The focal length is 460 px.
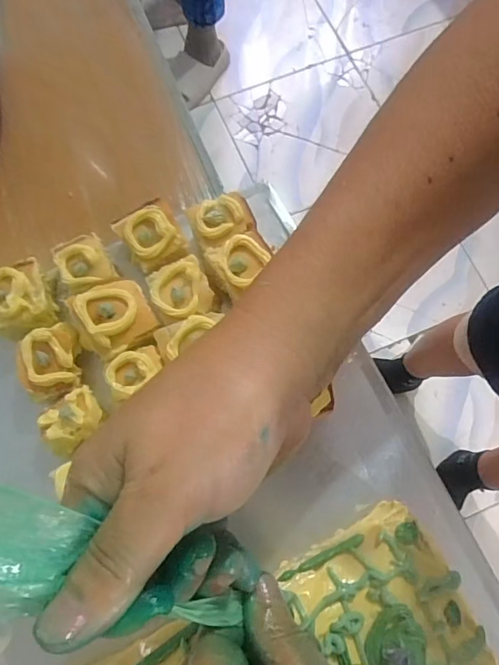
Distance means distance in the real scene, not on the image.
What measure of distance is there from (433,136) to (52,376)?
0.215 meters

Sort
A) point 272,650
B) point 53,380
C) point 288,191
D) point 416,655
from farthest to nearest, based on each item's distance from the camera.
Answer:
1. point 288,191
2. point 53,380
3. point 416,655
4. point 272,650

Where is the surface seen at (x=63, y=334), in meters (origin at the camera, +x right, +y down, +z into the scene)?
(-0.104, 0.002, 0.261)

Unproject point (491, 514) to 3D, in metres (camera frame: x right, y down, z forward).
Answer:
(0.515, 0.390, 0.959)

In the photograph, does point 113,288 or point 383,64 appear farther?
point 383,64

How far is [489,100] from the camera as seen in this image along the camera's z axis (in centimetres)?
17.2

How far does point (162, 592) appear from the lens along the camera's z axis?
0.133 meters

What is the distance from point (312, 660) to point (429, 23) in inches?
64.76

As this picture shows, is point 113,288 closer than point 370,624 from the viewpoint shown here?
No

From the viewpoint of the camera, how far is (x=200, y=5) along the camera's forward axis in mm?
1147

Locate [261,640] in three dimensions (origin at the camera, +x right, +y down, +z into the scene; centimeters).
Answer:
(0.4, 10.9, 15.6)

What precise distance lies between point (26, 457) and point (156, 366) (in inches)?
3.98

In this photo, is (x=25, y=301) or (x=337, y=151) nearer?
(x=25, y=301)

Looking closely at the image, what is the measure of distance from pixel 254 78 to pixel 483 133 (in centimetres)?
131.4

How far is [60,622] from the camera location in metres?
0.117

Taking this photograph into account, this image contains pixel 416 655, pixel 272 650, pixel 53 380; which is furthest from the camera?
pixel 53 380

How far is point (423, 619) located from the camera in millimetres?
203

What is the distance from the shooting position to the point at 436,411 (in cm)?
95.8

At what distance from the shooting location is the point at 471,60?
0.177 metres

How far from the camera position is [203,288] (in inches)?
10.41

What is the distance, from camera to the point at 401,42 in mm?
1338

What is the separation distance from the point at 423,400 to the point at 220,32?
1.120 metres

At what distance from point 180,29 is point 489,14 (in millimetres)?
1360
